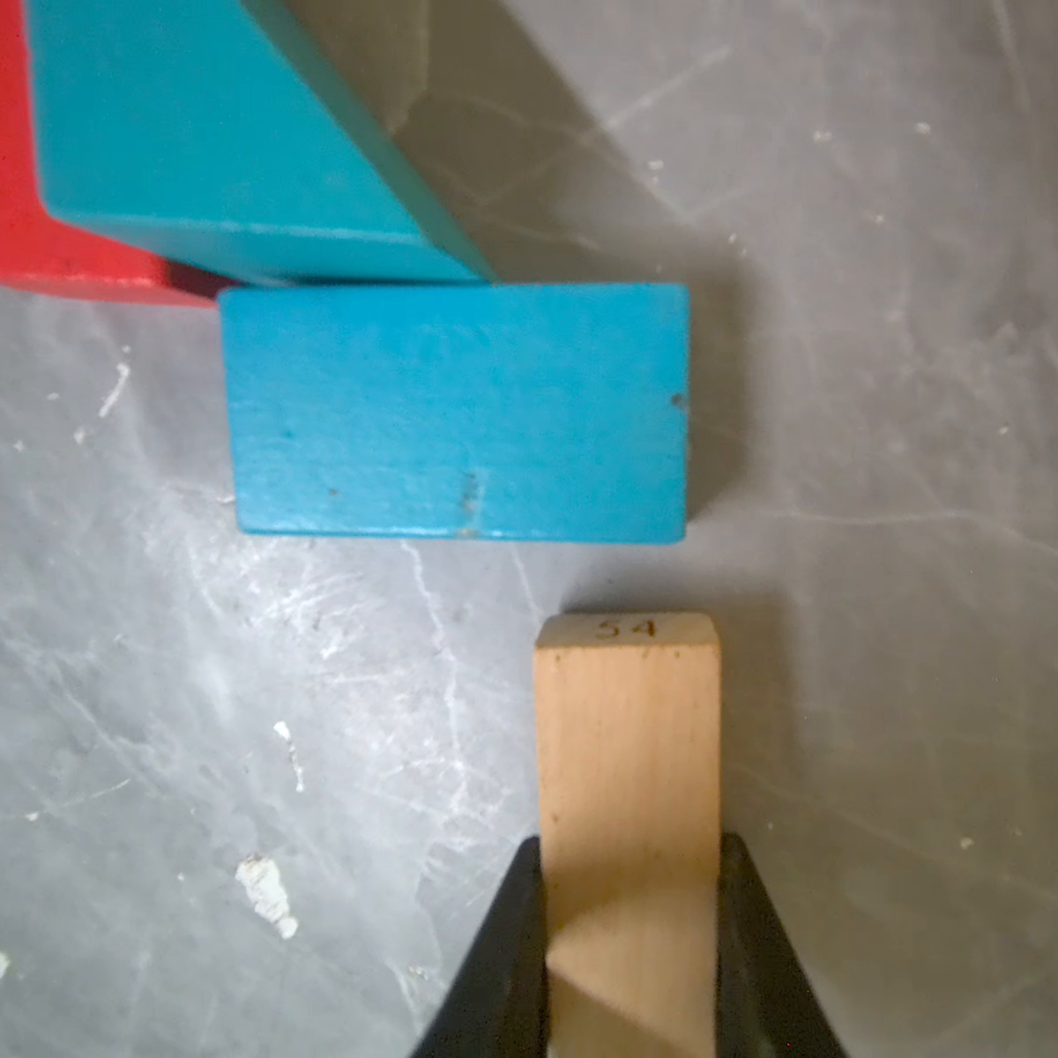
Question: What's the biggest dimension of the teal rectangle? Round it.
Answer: 6 cm

